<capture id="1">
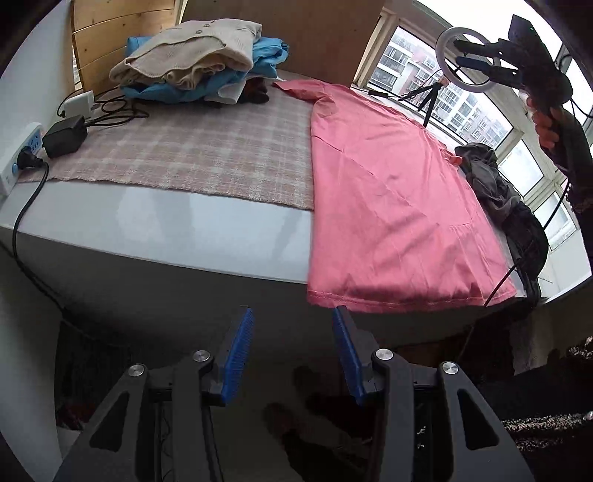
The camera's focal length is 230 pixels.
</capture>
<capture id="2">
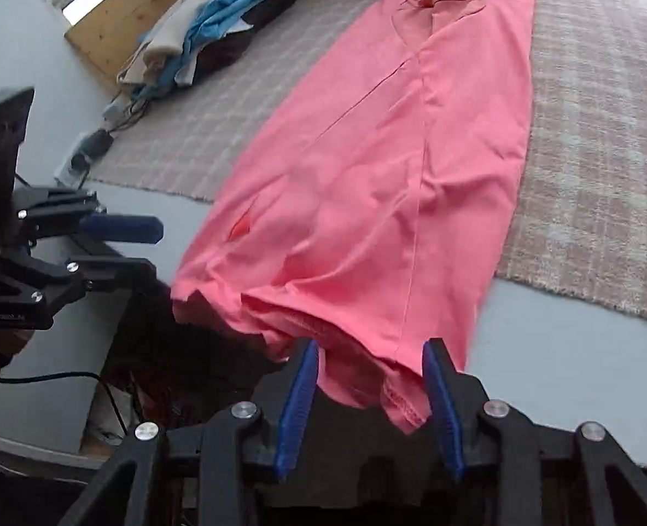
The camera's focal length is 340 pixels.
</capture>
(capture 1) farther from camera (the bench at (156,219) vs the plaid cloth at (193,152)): The plaid cloth
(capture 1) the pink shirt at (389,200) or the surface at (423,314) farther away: The pink shirt at (389,200)
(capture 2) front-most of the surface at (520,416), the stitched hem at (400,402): The surface at (520,416)
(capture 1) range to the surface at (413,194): 30.8 centimeters
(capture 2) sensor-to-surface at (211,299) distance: 18.1 centimeters
